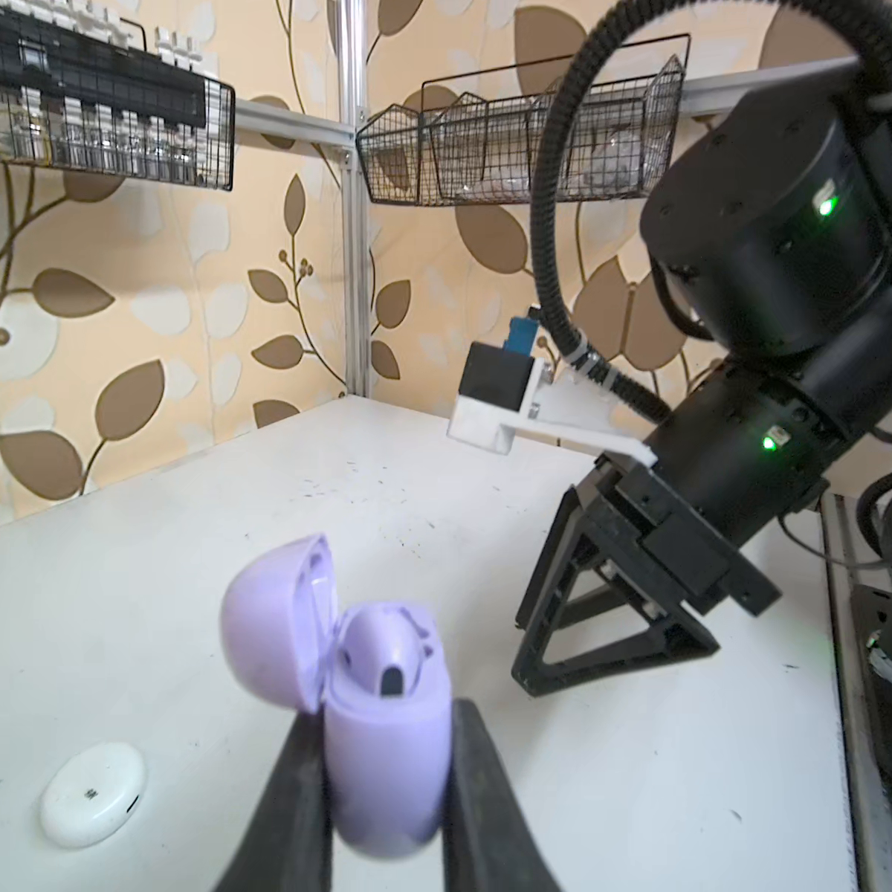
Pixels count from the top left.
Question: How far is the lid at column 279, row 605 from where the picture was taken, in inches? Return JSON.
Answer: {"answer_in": 3.3}

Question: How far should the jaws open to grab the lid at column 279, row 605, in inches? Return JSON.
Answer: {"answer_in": 0.8}

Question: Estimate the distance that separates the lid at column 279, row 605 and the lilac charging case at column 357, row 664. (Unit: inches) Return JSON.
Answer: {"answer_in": 0.6}

